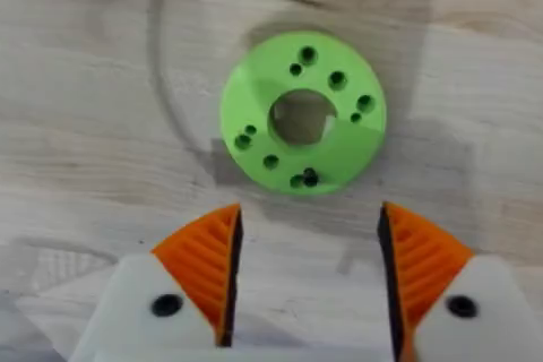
Query: The green disc @ x=302, y=61 less wide than 20 cm? True or false?
Result: true
Query: Along the viewing direction, how far away is the green disc @ x=302, y=61? Roughly is fine.
Result: Its depth is about 21 cm.
